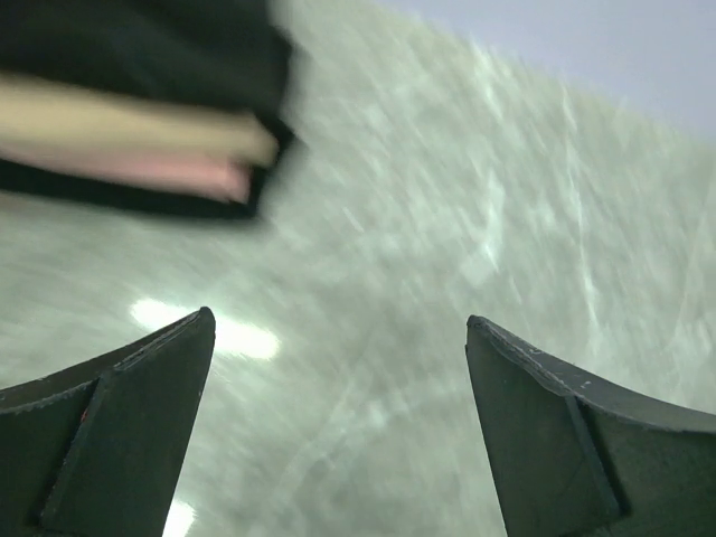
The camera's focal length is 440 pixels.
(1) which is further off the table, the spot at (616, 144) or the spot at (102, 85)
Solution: The spot at (102, 85).
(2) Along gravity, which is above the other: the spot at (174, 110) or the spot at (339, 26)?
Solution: The spot at (174, 110).
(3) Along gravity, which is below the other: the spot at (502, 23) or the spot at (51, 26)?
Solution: The spot at (502, 23).
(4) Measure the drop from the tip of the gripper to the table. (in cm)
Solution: 23.4 centimetres.
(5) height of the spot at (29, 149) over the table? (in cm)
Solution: 9.1 centimetres.
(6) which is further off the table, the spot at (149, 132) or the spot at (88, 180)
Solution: The spot at (149, 132).
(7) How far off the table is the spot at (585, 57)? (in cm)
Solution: 2.2 centimetres.
